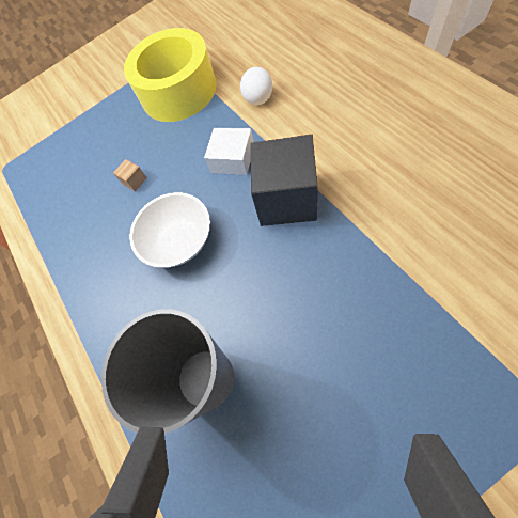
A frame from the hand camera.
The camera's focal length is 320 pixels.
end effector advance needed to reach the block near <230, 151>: 29.9 cm
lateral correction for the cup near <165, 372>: left
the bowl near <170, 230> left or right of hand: left
